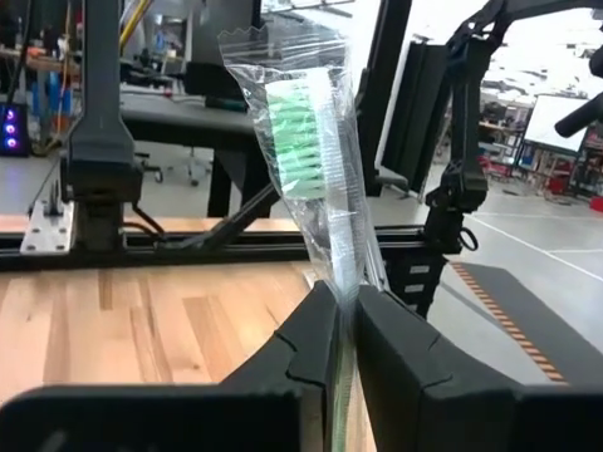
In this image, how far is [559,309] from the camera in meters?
2.702

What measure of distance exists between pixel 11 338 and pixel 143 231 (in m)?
0.231

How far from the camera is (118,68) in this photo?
1.567ft

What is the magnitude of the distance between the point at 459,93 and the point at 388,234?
0.942 feet

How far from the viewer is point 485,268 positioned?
10.458 ft

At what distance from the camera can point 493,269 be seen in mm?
3184

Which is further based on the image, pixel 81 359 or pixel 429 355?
pixel 81 359

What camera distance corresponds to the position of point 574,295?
2.954 metres

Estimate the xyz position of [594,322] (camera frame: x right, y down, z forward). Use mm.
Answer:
(1928, 632, 2613)

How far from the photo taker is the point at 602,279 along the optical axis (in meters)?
3.412

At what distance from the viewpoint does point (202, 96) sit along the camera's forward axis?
1.149 m

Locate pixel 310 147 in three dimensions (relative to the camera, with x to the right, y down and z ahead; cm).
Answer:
(0.3, -2.1, 11.2)

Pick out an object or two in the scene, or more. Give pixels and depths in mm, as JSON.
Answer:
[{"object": "wrapped green toothbrush", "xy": [310, 151], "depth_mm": 112}]

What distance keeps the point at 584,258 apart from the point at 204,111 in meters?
4.146

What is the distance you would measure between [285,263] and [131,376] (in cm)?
30.5

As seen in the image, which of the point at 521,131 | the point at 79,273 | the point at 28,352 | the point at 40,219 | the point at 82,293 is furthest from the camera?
the point at 521,131

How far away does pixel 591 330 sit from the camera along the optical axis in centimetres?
249.3

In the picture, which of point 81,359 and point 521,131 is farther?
point 521,131
